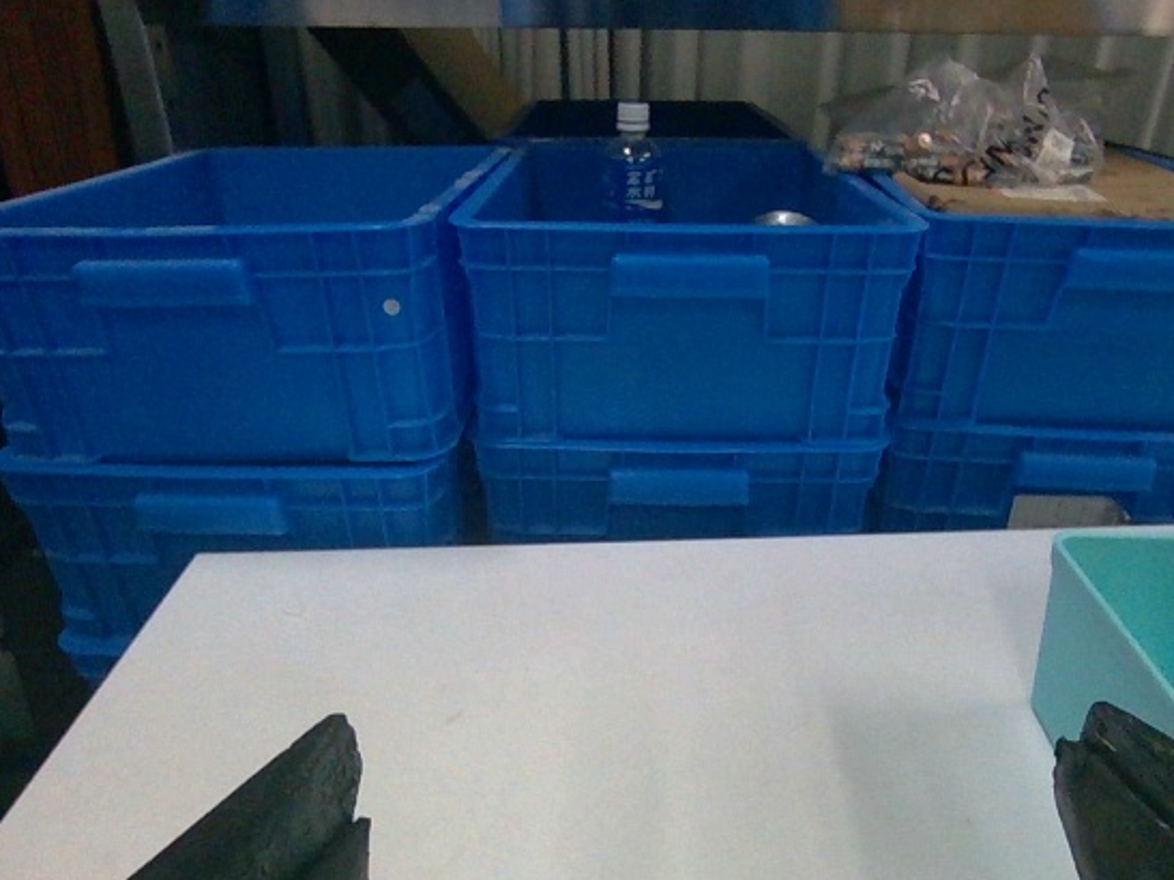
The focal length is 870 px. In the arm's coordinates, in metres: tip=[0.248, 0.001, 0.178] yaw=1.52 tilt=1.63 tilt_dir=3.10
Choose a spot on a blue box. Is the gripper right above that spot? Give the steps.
Blue box: at (1108, 640)
Spot straight below the gripper: below the picture
Gap right in the picture ≈ 0.189 m
Gap up in the picture ≈ 0.233 m
Picture right, in the arm's axes = (cos(yaw), sin(yaw)) = (cos(1.52), sin(1.52)) = (0.051, 0.999)
Picture up, in the arm's axes = (-sin(yaw), cos(yaw)) = (-0.999, 0.051)
Move = gap right * picture right + gap up * picture up = 0.189 * (0.051, 0.999) + 0.233 * (-0.999, 0.051) = (-0.223, 0.201) m
New position = tip + move = (0.248, 0.001) + (-0.223, 0.201) = (0.025, 0.202) m
Length of the move = sqrt((-0.223)^2 + 0.201^2) = 0.300 m
Lined up (within 0.02 m)? 0.300 >= 0.02, so no
